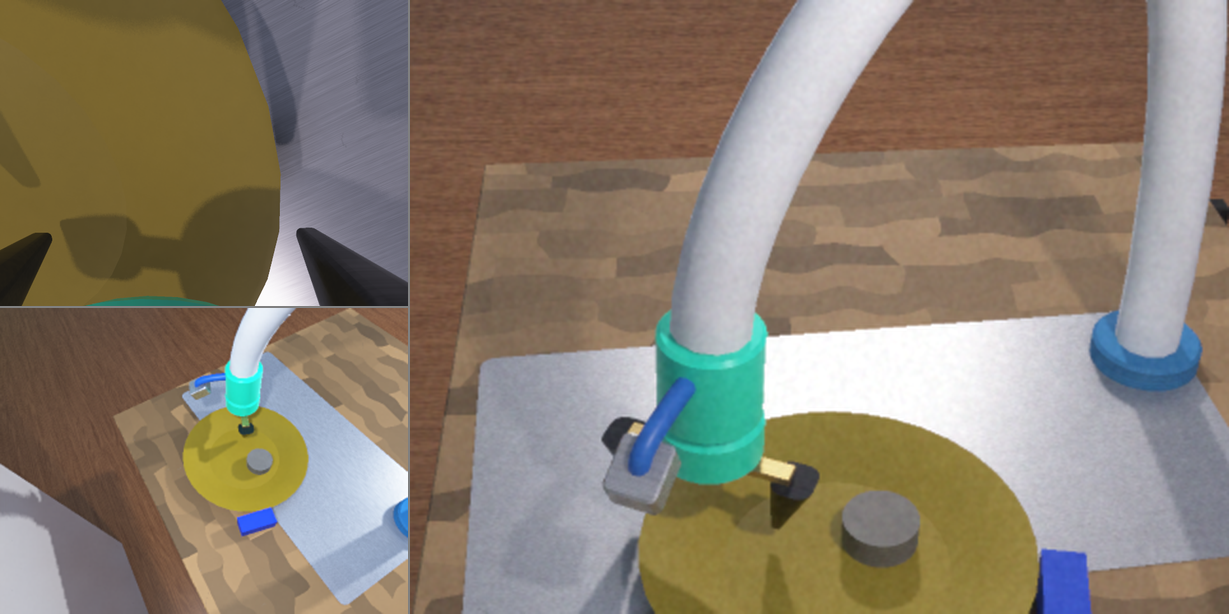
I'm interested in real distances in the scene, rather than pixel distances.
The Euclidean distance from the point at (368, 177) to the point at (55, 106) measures 12.5 cm.
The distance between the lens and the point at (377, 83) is 11.7 cm.
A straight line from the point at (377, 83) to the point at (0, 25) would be 12.7 cm long.
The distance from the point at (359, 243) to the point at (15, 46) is 16.0 cm.
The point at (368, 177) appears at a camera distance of 13.5 cm.
